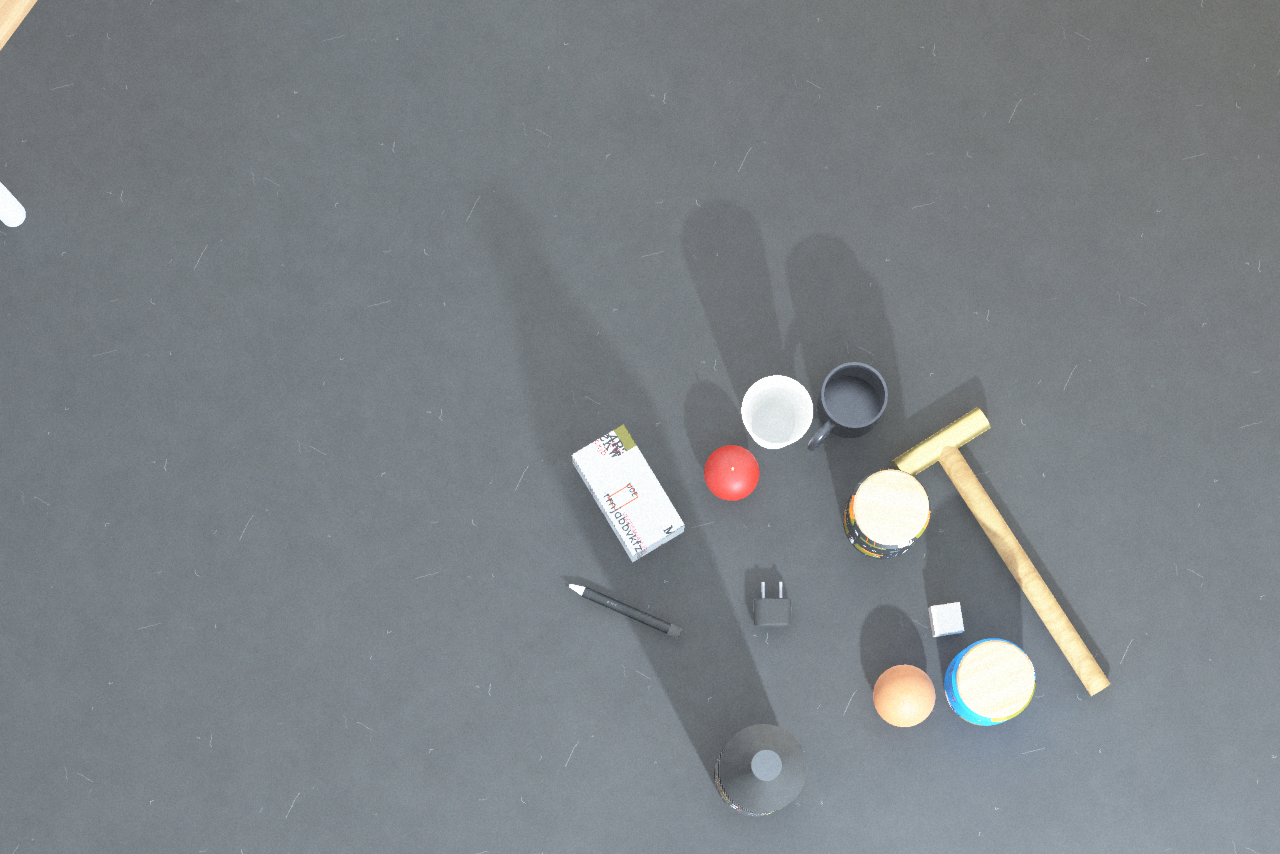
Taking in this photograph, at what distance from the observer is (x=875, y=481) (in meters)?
3.28

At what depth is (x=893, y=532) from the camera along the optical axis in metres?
3.27

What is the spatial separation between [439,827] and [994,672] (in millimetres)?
618

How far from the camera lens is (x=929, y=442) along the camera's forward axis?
339.5 cm

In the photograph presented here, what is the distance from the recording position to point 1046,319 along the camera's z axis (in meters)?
3.44

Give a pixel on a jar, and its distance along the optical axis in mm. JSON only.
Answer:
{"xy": [886, 513], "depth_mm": 3276}

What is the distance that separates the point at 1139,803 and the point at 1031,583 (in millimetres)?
263

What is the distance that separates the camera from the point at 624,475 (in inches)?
131.61

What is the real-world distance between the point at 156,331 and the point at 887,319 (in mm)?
805

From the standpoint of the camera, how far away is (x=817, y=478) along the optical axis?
341.3 cm

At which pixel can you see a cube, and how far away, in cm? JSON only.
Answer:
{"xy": [946, 619], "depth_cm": 336.0}

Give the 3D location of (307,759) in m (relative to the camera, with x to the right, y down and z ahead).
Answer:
(-0.359, 0.359, 3.369)

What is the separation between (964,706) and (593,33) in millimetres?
856

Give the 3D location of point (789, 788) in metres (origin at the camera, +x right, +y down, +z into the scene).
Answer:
(0.149, 0.360, 3.113)

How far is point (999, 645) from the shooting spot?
10.746ft

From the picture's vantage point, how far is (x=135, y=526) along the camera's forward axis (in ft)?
11.17
